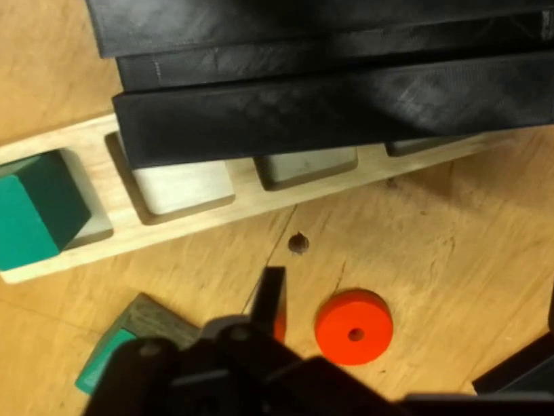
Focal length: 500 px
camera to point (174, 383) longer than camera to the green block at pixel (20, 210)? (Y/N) N
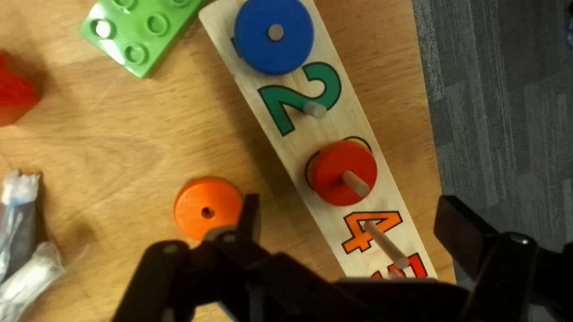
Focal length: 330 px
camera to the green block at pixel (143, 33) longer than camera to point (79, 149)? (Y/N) N
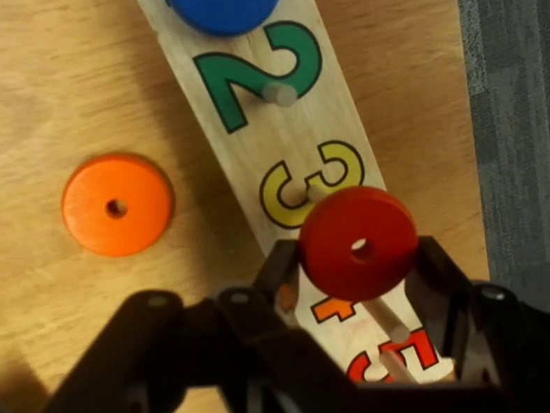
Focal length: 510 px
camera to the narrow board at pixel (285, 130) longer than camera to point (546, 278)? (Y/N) N
